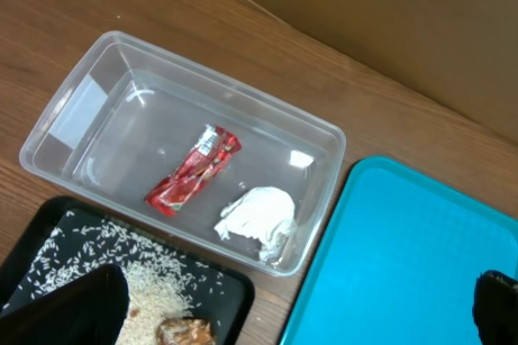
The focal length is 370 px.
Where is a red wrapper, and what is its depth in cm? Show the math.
Position in the image: (217, 145)
Opposite edges: (160, 211), (228, 131)
Size in the image = sqrt((228 - 160)^2 + (211 - 131)^2) = 105 px
Real size ≈ 13.2 cm
Distance from the camera = focal length * real size / size in the image = 370 * 13.2 / 105 = 46.5 cm
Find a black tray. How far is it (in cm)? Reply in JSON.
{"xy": [223, 293], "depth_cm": 46.1}
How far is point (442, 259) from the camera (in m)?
0.526
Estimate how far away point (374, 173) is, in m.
0.545
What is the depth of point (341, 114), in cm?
56.8
